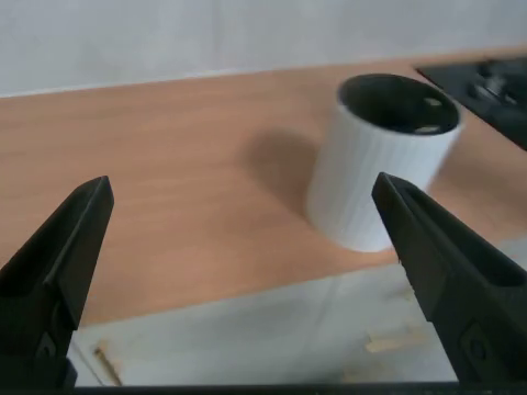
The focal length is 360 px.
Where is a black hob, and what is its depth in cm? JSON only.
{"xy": [513, 91], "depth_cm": 81.7}
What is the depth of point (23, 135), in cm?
69.1
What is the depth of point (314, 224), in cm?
53.1
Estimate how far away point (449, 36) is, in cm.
98.4
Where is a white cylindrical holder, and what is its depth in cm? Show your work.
Pixel: (379, 110)
Opposite edges: (327, 235), (416, 81)
Span in the image = √((416 - 327)² + (235 - 81)²) = 178 px
True span ≈ 22.8 cm
Distance from the camera = focal length × true span / span in the image = 360 × 22.8 / 178 = 46.1 cm
